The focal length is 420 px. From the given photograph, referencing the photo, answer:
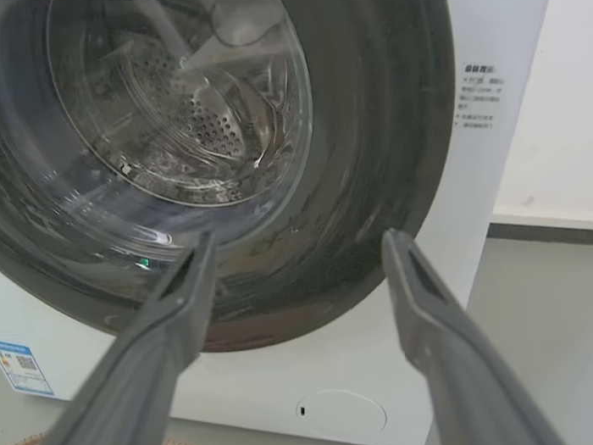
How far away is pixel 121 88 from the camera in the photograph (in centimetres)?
40.2

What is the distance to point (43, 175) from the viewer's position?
1.315ft

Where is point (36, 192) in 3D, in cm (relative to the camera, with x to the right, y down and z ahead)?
(-25.9, -3.0, 41.1)

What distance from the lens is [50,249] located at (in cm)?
42.6

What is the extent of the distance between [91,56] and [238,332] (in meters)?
0.296

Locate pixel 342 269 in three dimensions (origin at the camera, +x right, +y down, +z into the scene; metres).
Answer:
(0.038, 0.039, 0.342)

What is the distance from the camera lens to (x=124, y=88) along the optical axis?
0.402m

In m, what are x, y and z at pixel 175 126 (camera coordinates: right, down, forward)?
(-0.120, -0.095, 0.411)

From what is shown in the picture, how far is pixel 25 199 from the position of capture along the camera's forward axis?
0.411 m

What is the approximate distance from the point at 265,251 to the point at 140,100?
19.5 centimetres

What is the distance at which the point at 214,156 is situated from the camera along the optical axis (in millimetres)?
414

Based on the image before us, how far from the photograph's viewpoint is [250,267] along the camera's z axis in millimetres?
381

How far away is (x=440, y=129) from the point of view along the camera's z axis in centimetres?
26.6

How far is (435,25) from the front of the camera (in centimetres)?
23.8
